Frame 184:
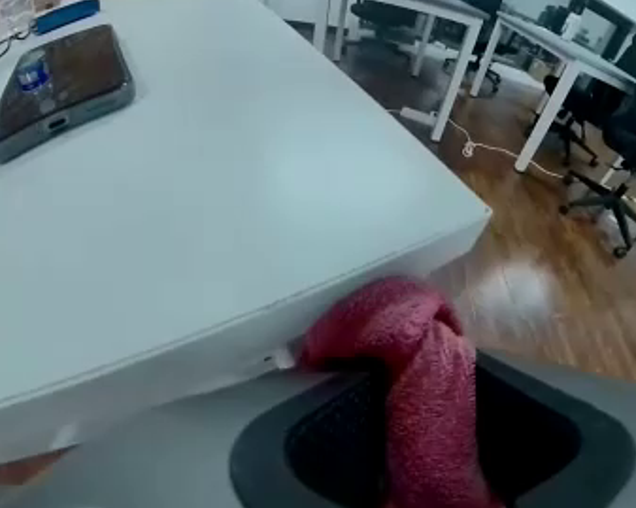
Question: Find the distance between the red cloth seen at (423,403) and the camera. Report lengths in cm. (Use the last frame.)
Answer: 7.8 centimeters.

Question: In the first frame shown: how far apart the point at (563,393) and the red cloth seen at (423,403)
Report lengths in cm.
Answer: 4.0 centimeters.

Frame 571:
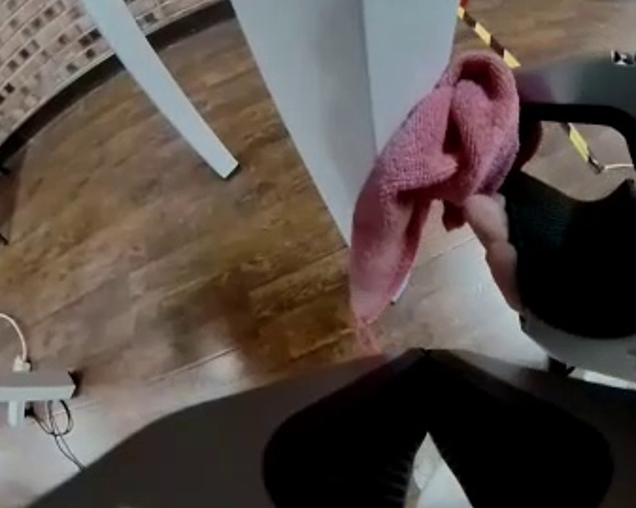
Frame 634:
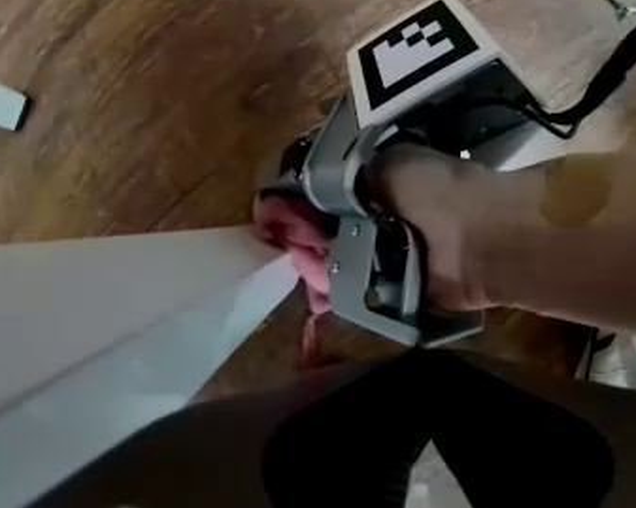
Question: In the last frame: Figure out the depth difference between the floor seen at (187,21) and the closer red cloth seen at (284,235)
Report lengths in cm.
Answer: 8.1 centimeters.

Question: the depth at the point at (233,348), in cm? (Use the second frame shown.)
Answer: 61.7 centimeters.

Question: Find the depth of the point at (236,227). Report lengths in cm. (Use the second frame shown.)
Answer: 68.4 centimeters.

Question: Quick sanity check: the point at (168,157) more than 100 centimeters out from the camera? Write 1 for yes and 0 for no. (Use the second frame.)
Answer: 0

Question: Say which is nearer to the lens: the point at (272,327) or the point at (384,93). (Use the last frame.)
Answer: The point at (384,93).

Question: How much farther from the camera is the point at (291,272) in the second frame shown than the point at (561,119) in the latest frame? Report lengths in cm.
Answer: 53.6 centimeters.

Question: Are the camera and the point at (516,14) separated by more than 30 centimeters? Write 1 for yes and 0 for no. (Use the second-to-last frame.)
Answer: 1

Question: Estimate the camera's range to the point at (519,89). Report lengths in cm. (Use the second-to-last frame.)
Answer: 8.8 centimeters.

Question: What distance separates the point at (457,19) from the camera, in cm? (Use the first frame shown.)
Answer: 91.4 centimeters.

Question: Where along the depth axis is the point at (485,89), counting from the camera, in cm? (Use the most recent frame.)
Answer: 8.9 centimeters.

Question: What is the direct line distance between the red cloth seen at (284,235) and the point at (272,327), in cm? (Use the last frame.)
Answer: 15.0 centimeters.

